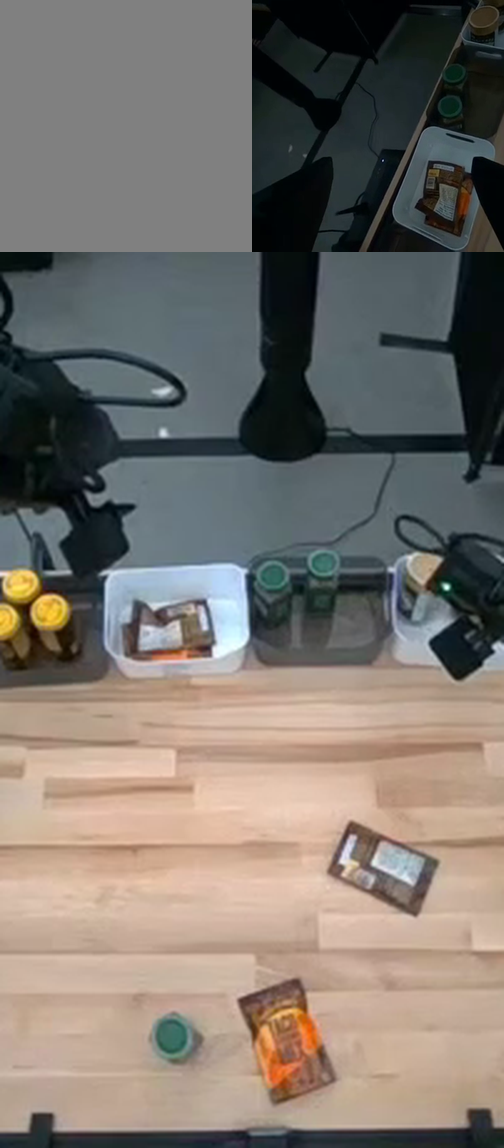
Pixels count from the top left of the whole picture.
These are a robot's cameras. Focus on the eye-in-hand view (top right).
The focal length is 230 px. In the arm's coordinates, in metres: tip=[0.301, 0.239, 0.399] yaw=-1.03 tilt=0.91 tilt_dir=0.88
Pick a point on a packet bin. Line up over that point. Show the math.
Packet bin: at (443, 196)
Where the gripper would land: (470, 226)
Gap right in the image ≈ -0.042 m
Gap up in the image ≈ 0.058 m
Image right, in the arm's axes = (cos(yaw), sin(yaw)) = (cos(-1.03), sin(-1.03)) = (0.515, -0.857)
Image up, in the arm's axes = (-sin(yaw), cos(yaw)) = (0.857, 0.515)
Move = gap right · image right + gap up · image up = -0.042 · (0.515, -0.857) + 0.058 · (0.857, 0.515) = (0.028, 0.066) m
New position = tip + move = (0.301, 0.239) + (0.028, 0.066) = (0.329, 0.305) m
Length of the move = √(0.028² + 0.066²) = 0.072 m
Lined up before the move (within 0.02 m)? 0.072 ≥ 0.02, so no
